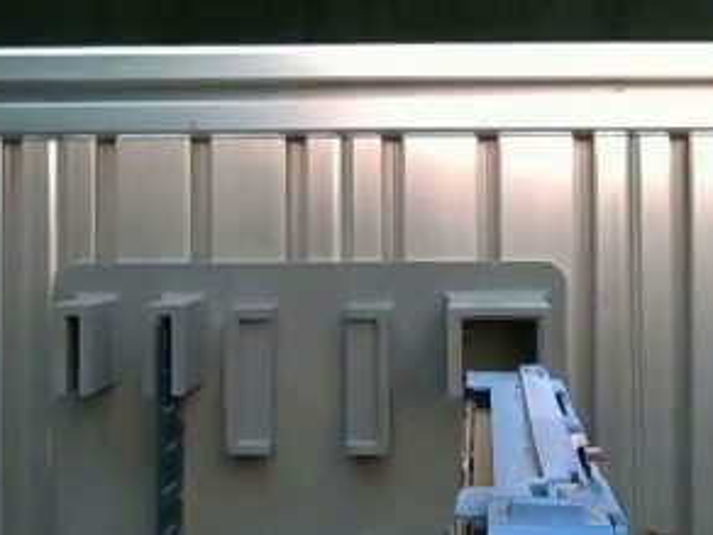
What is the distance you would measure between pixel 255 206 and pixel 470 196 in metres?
0.089

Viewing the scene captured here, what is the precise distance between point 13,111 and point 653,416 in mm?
295

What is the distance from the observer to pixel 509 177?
0.395 metres

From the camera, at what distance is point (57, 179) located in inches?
16.47

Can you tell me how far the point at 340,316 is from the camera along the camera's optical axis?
0.395 meters

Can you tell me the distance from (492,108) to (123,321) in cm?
17.3

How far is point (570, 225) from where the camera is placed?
0.394 m

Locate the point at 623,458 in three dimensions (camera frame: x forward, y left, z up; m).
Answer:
(0.396, -0.111, -0.079)

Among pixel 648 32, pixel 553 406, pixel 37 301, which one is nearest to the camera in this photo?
pixel 553 406

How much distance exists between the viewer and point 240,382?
0.397 metres

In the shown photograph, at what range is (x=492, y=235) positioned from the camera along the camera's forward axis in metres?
0.398

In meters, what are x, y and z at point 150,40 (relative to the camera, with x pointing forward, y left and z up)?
(1.259, 0.263, 0.293)

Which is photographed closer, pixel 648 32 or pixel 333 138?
pixel 333 138

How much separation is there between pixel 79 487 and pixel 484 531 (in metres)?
0.305

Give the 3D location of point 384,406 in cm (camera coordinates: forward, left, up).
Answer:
(39.0, -1.2, -5.5)

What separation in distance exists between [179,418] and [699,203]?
22.8 centimetres

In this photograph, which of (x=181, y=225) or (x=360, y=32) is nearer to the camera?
(x=181, y=225)

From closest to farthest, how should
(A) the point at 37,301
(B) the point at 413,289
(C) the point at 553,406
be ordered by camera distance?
(C) the point at 553,406
(B) the point at 413,289
(A) the point at 37,301

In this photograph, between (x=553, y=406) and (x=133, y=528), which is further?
(x=133, y=528)

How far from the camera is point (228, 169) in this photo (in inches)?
16.08

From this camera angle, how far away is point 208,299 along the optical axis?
40.1 cm

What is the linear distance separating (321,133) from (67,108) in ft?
0.350

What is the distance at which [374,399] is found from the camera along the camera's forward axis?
15.42 inches
